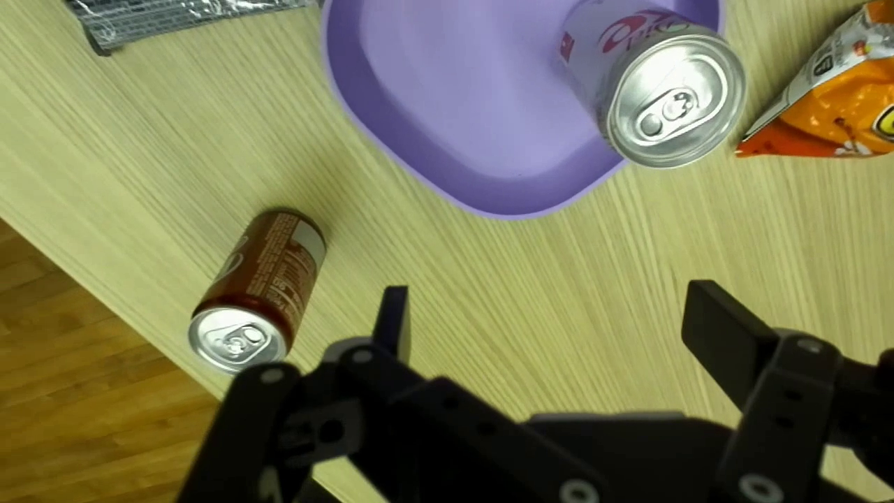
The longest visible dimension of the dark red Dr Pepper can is 4.4 in.
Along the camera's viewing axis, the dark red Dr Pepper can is 11.7 in out.
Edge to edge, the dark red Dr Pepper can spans 2.2 in.
